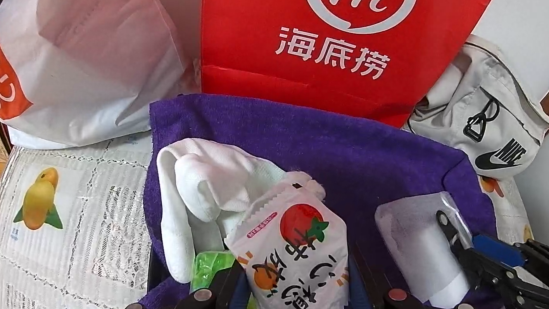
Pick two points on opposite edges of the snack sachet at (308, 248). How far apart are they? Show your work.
Real size ≈ 5.4 cm
Endpoints: (251, 292), (344, 222)
Size in pixels = sqrt((344 - 251)^2 + (292 - 222)^2) = 116 px
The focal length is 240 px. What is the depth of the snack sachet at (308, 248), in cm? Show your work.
Depth = focal length * real size / size in pixels = 240 * 5.4 / 116 = 11.2 cm
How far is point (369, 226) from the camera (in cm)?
20.7
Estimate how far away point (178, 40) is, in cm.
16.4
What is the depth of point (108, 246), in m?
0.136
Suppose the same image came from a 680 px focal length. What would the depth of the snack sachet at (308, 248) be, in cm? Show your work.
Depth = focal length * real size / size in pixels = 680 * 5.4 / 116 = 31.7 cm
